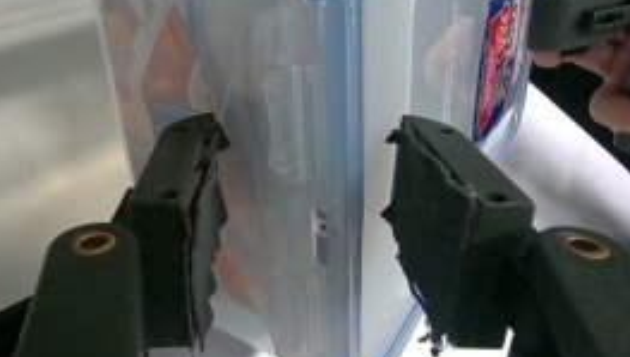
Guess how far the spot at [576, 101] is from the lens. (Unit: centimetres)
53.7 centimetres from the camera.
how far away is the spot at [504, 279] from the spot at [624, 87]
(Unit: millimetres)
Somewhere around 237 millimetres.
